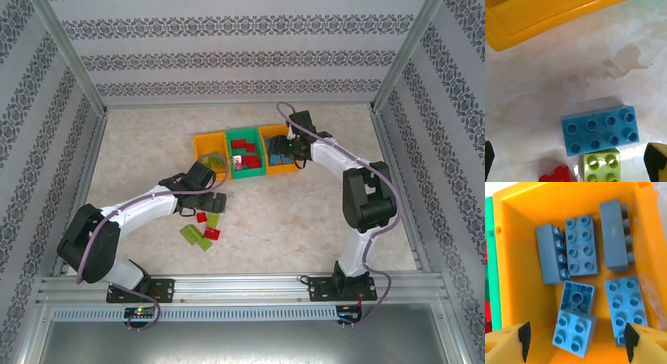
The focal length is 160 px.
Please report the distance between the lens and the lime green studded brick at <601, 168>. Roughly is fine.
About 5 inches from the camera.
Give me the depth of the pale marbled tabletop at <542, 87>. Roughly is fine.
Looks like 6 inches.
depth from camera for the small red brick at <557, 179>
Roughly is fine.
Around 5 inches.
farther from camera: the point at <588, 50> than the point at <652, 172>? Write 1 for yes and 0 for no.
1
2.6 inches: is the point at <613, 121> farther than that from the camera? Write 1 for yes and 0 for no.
1
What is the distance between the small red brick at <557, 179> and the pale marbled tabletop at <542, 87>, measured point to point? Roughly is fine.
Approximately 3 inches.
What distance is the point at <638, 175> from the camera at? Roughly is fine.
It's roughly 6 inches from the lens.
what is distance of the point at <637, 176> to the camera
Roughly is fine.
It's about 6 inches away.
